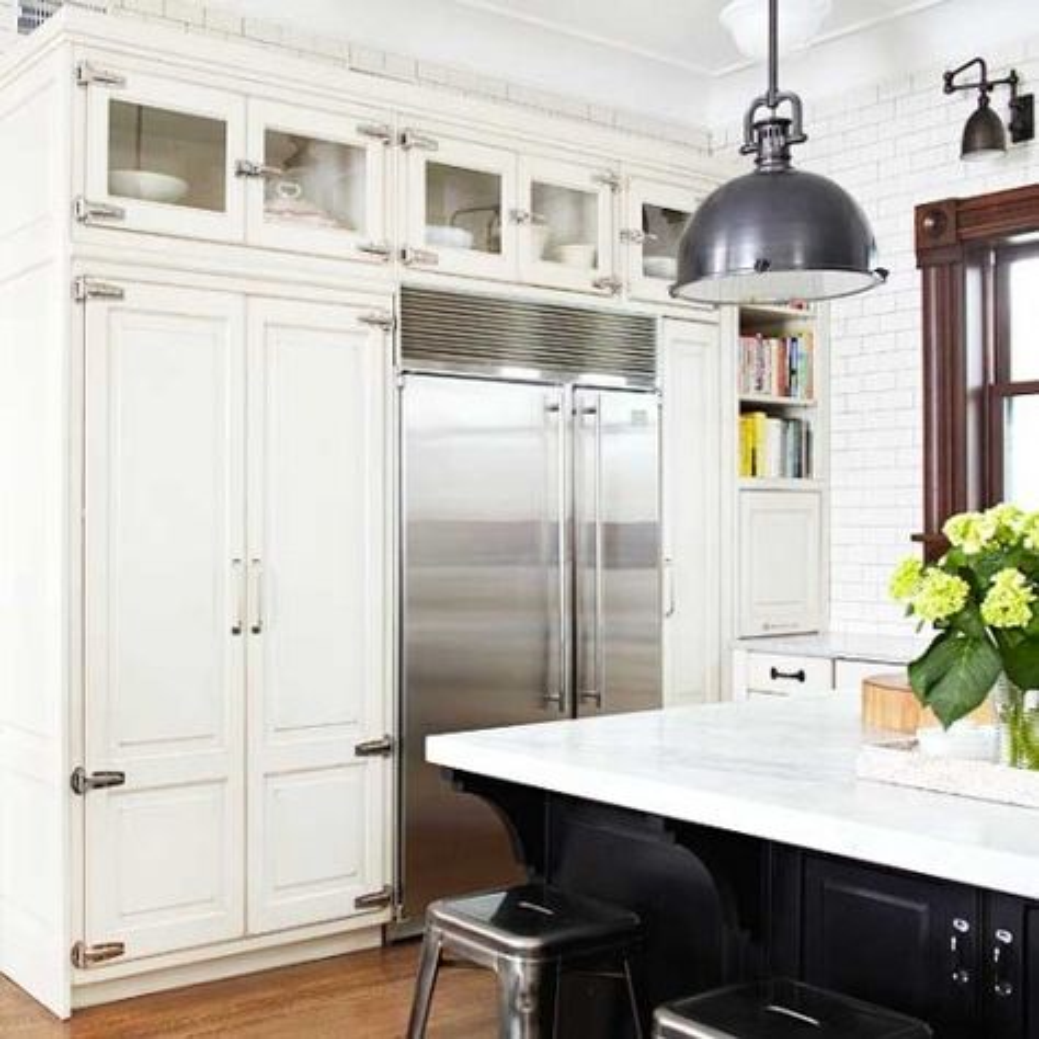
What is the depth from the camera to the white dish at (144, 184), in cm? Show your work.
Edges: (109, 179), (188, 191)
Physical size parallel to the image plane ≈ 22.5 cm
Apparent size = √((188 - 109)² + (191 - 179)²) = 80 px
Focal length ≈ 1450 px
Depth = focal length · physical size / apparent size = 1450 · 22.5 / 80 = 407.8 cm
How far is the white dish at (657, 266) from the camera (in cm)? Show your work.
Edges: (642, 267), (676, 267)
Physical size parallel to the image plane ≈ 12.3 cm
Apparent size = 676 - 642 = 34 px
Depth = focal length · physical size / apparent size = 1450 · 12.3 / 34 = 524.6 cm
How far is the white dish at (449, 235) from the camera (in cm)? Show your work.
Edges: (424, 233), (473, 239)
Physical size parallel to the image plane ≈ 16.1 cm
Apparent size = √((473 - 424)² + (239 - 233)²) = 49 px
Depth = focal length · physical size / apparent size = 1450 · 16.1 / 49 = 476.4 cm
